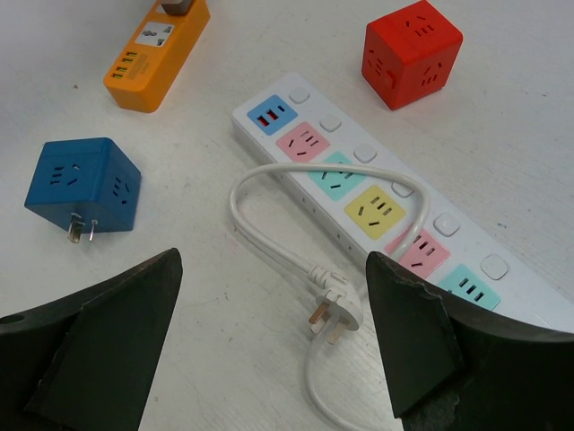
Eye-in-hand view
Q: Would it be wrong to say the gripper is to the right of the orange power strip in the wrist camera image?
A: no
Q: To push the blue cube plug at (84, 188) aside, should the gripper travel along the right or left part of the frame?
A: left
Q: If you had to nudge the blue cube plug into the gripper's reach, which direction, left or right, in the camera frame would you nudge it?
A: right
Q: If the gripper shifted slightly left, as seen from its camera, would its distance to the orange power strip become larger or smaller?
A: smaller
